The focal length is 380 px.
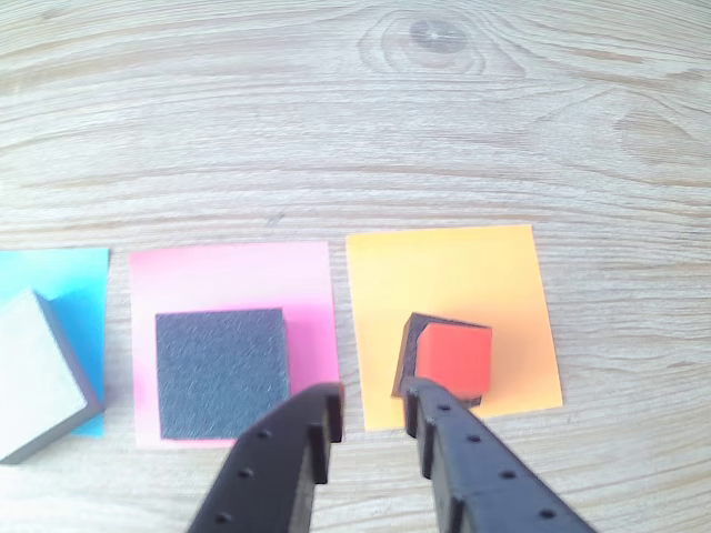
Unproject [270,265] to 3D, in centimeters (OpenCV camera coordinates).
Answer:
(-6.1, -0.4, 28.6)

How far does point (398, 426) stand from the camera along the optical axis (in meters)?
0.267

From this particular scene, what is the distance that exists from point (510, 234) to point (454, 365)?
12.3 cm

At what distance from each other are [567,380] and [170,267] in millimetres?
303

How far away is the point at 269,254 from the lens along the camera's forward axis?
0.943 feet

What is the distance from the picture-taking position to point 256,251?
287 millimetres

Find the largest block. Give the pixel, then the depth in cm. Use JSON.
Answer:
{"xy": [33, 379], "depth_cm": 24.0}

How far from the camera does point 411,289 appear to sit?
0.290 m

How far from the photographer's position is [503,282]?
0.971 ft

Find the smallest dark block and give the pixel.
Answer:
(406, 351)

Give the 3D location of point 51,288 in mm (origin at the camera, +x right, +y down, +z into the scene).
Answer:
(-213, 12, 273)

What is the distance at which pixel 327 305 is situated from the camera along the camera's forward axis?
0.927 ft

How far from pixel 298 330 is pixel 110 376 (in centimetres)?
13.1

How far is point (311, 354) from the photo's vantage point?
274 millimetres

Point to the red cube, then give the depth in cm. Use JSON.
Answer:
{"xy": [452, 358], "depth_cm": 24.5}

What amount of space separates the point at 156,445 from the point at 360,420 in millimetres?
139

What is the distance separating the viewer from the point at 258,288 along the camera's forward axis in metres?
0.282
